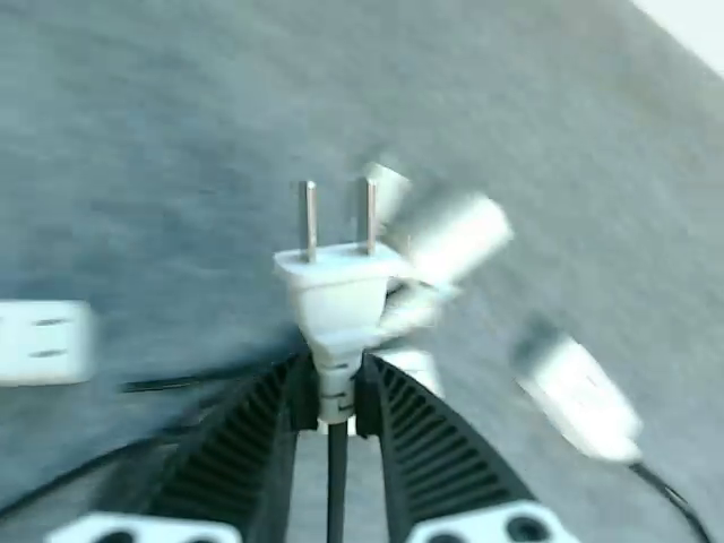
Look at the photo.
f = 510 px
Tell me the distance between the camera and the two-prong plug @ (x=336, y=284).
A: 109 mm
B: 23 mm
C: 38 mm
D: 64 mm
A
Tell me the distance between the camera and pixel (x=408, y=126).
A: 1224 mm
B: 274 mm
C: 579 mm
B
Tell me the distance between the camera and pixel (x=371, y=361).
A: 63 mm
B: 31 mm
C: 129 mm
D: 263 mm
C
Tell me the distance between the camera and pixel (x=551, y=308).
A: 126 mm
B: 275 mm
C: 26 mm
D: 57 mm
B
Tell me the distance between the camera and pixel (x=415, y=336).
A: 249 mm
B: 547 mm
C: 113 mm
A
